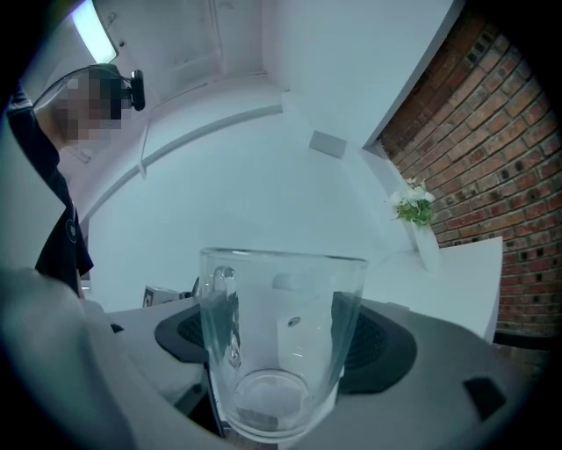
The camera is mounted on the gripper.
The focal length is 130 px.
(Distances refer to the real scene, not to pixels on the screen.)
What's the distance between the spot at column 315, row 112 and the spot at column 313, row 126?
roughly 16.2 centimeters

For this image, determine the depth of the spot at column 315, row 112.
roughly 70.3 centimeters

What's the z-distance of the spot at column 305, row 104 from the camera?
roughly 72.8 centimeters

What is the depth value of the spot at column 170, row 244?
roughly 60.4 centimeters

Give the depth of the spot at column 176, row 198 relative to the camera.
roughly 67.2 centimeters

distance from camera to the spot at column 374, row 246?
roughly 66.4 centimeters

